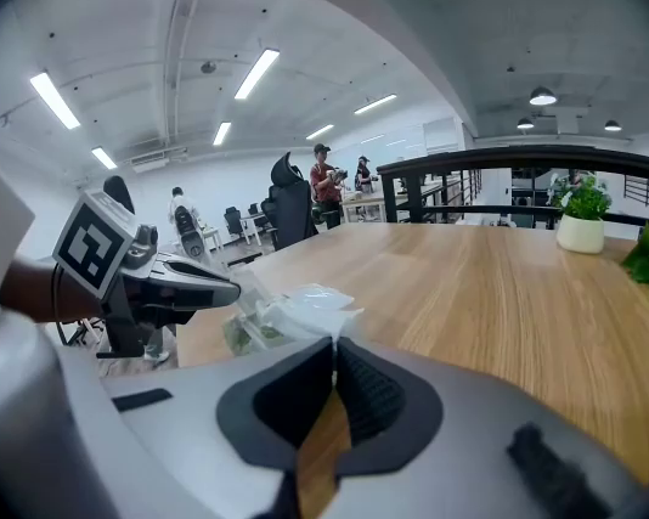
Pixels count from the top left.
[request] Tell me the distance from the camera to the surface at <418, 323>.
[reply] Approx. 0.22 m.
[request] Tell me which of the surface at <445, 184> and the surface at <368, 295> is more distant from the lens.
[reply] The surface at <445, 184>.
[request] depth of the surface at <404, 192>
[reply] Approx. 1.70 m.
[request] Say the depth of the surface at <370, 120>.
[reply] Approx. 4.48 m.
[request] What is the distance between the camera and the surface at <236, 277>?
[reply] Approx. 0.22 m.
[request] Measure the surface at <236, 277> to the surface at <418, 323>, straight line.
[reply] Approx. 0.25 m.
[request] How far does the camera sit from the surface at <277, 106>?
[reply] Approx. 3.98 m.
[request] what's the real distance the surface at <370, 120> to the surface at <445, 184>
[reply] Approx. 4.38 m.
